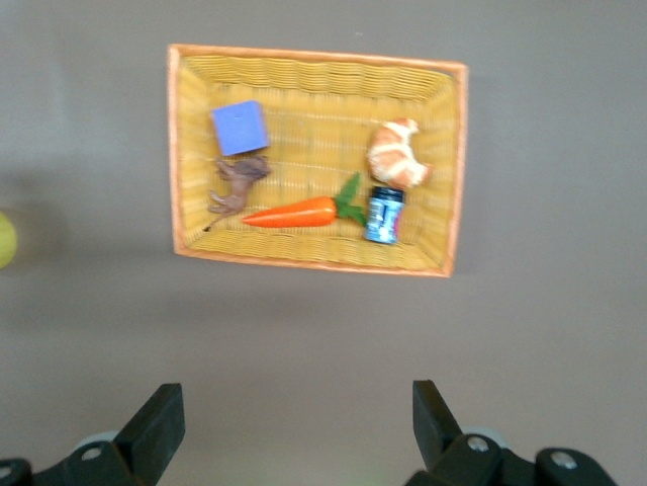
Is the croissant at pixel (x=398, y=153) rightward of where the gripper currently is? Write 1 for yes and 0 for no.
1

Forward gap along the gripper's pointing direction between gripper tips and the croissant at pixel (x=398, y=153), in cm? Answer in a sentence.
The forward offset of the croissant at pixel (x=398, y=153) from the gripper's fingertips along the gripper's pointing direction is 40.3 centimeters.

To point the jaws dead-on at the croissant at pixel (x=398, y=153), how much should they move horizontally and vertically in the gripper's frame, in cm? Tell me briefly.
Move the gripper 11.7 centimeters right and 14.2 centimeters up.

